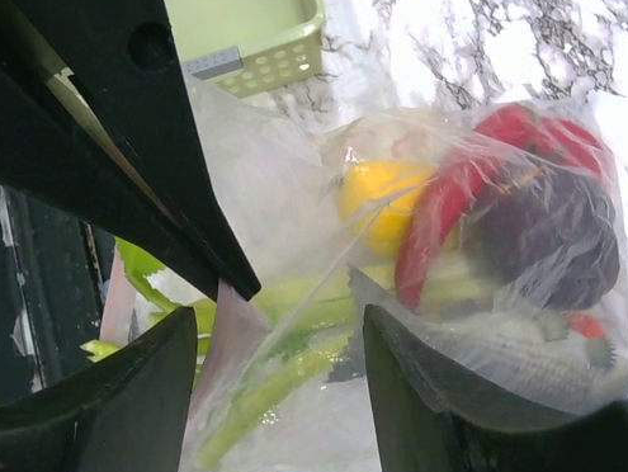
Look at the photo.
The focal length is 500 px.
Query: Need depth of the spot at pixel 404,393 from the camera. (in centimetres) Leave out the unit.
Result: 9.6
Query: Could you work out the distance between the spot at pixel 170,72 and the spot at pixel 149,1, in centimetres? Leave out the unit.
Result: 1.4
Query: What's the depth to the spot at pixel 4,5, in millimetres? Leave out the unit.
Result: 72
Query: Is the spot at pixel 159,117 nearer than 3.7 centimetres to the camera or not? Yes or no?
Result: no
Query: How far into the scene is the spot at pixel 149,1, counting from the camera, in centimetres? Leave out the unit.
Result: 7.6
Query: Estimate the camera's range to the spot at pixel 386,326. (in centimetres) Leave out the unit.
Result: 12.4
